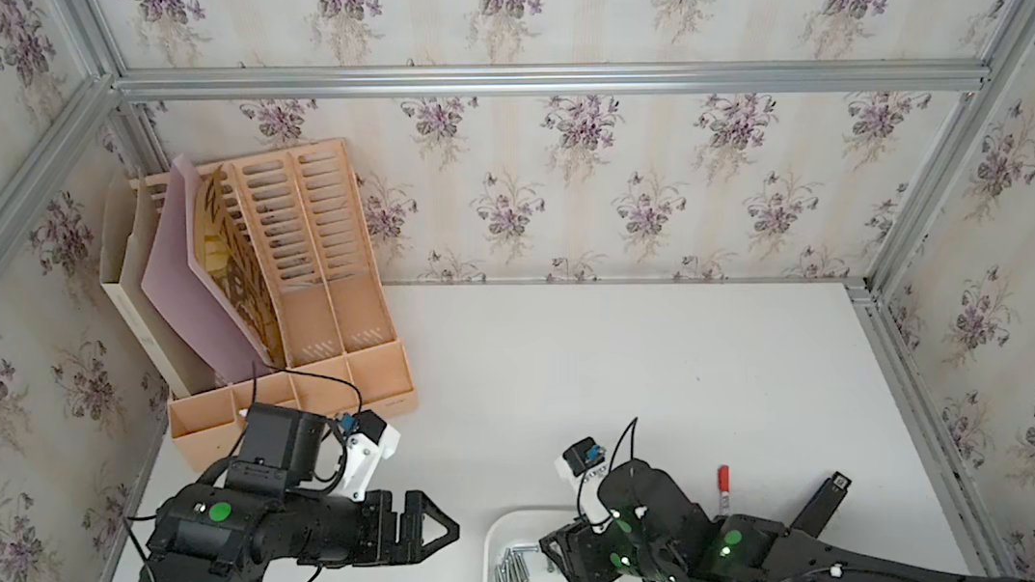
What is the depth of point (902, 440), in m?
1.037
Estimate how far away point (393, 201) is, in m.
1.155
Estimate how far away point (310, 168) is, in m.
1.069
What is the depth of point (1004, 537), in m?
0.984
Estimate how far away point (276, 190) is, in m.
1.043
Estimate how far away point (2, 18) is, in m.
0.778
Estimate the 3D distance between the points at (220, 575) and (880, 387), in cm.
99.4
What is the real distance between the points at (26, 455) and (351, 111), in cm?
61.6
